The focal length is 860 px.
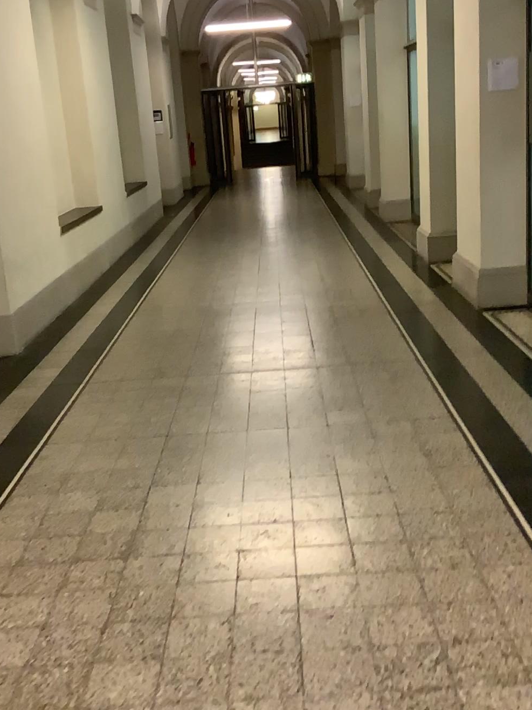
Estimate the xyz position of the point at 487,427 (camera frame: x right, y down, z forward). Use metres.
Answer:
(1.04, 0.34, 4.07)

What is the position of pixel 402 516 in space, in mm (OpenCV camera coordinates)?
(516, 608, 3279)

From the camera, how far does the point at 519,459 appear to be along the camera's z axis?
12.1ft

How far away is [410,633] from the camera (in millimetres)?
2554

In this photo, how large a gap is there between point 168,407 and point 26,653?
2192mm

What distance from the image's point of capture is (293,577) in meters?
2.92

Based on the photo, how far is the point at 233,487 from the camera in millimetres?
3643

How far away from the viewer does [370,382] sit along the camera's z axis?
482cm

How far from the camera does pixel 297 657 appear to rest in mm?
2488

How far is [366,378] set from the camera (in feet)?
16.0

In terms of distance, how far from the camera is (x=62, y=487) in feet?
12.3

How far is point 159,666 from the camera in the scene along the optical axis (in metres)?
2.50

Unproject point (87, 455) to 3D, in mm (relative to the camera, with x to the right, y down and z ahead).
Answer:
(-847, 476, 4092)
